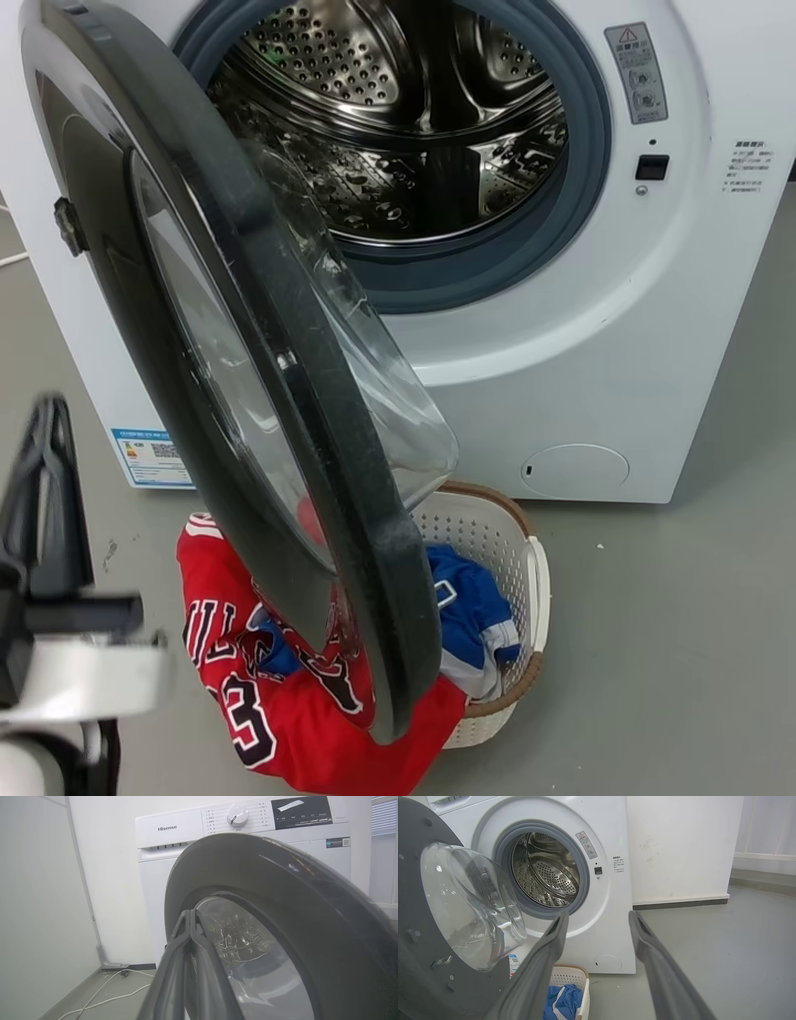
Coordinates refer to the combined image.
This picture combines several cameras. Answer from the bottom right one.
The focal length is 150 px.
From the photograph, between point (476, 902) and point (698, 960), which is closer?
point (476, 902)

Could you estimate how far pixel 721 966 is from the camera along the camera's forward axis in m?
0.641

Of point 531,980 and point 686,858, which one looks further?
point 686,858

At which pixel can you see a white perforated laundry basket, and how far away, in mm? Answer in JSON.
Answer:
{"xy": [567, 974], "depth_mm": 613}

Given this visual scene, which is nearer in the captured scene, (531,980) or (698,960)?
(531,980)

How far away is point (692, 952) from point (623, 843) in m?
0.644

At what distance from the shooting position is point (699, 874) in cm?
97.0

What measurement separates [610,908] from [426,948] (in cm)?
42.6

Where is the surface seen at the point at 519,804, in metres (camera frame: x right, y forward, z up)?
(-0.211, 0.424, 0.290)

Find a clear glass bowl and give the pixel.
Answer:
(469, 904)

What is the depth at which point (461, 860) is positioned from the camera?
263 millimetres

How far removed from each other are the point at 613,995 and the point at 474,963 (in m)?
0.525

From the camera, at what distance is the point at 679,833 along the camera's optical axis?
87.8 cm

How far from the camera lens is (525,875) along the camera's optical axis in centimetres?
82.2

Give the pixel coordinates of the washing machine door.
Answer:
(413,898)

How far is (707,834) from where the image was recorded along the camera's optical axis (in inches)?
33.72

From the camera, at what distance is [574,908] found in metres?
0.558

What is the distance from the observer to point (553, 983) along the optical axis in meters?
0.643

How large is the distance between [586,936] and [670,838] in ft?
2.520

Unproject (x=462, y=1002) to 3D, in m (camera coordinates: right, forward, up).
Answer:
(-0.193, 0.215, -0.140)

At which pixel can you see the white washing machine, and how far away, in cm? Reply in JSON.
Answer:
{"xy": [609, 833], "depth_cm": 40.9}
